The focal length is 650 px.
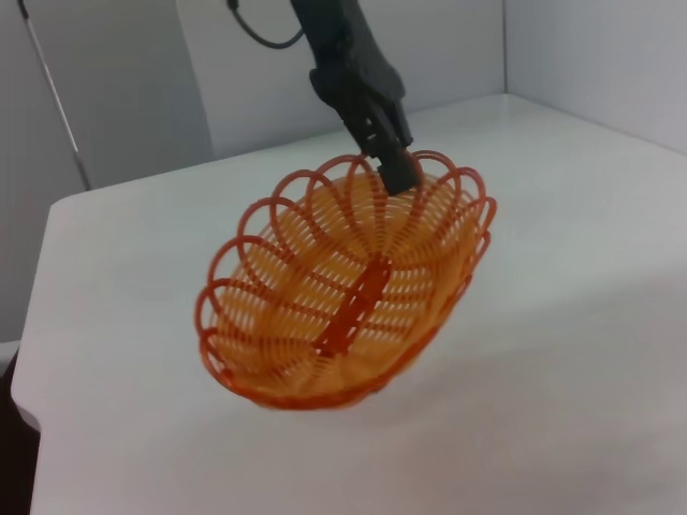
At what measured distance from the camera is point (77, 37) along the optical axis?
96.1 centimetres

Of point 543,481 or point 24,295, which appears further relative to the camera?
point 24,295

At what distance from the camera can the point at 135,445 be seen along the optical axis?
13.63 inches

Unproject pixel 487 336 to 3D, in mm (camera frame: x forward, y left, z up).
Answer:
(385, -81, -46)

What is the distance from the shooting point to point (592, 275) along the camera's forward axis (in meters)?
0.43

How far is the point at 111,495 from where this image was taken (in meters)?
0.32

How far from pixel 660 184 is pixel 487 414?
1.022ft

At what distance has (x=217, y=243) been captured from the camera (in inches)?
22.16

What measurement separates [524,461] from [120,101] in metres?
0.90

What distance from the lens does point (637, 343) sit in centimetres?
36.0

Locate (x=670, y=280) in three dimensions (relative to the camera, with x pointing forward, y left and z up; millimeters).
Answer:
(409, -199, -13)

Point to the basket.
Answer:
[344,292]

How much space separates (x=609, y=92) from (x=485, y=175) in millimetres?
171

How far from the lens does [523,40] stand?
786 mm

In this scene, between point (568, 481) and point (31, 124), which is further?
point (31, 124)

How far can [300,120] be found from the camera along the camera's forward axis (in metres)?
0.80

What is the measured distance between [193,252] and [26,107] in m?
0.62
